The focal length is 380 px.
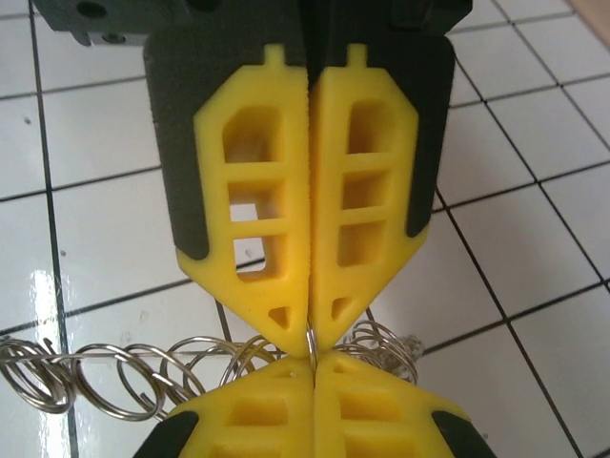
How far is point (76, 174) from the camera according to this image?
0.29 m

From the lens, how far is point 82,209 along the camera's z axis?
0.28m

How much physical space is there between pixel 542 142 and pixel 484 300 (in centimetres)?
18.5

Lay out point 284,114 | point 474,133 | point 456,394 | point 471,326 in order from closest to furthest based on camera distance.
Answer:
point 284,114, point 456,394, point 471,326, point 474,133

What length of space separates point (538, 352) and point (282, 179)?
289mm

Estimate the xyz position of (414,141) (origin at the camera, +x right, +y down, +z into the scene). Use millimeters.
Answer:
(22, -18, 76)

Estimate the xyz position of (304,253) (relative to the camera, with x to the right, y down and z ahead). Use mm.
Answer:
(0, 4, 77)

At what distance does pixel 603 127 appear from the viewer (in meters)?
0.38

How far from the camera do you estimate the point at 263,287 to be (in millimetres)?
77

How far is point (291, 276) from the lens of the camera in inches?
3.06

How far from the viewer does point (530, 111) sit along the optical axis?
1.251ft

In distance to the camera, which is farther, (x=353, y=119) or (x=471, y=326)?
(x=471, y=326)

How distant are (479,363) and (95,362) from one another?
26.1 centimetres

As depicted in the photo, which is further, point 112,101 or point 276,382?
point 112,101

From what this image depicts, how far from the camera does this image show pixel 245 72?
0.06 m

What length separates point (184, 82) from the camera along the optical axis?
61 mm

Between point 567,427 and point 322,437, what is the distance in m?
0.29
